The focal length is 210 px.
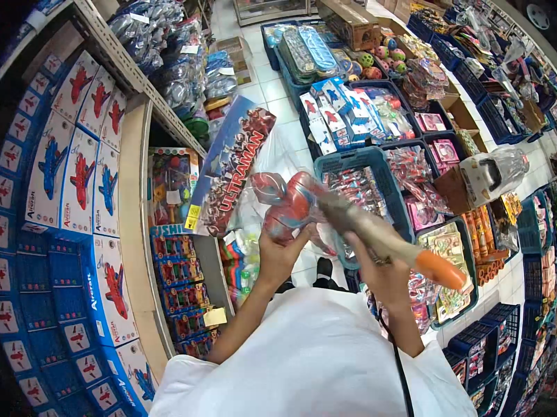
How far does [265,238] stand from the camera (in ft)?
1.087

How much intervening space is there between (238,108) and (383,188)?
1407 mm

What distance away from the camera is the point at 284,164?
5.665 ft

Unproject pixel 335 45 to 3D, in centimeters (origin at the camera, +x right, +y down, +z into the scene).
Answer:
(58.5, -179.4, 176.3)

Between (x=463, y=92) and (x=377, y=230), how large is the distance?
333.5cm

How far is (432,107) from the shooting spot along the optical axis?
2.505m

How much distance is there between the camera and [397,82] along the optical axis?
1.497m

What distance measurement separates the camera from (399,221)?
4.055 ft

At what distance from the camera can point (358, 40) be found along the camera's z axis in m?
1.480

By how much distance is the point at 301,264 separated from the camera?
149.3 centimetres

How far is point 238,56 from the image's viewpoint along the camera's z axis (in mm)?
1674

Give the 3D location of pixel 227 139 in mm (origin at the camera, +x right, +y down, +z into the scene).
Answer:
(-53, -71, 209)

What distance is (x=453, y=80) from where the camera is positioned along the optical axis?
70.15 inches

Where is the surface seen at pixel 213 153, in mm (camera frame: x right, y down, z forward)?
(-65, -55, 202)
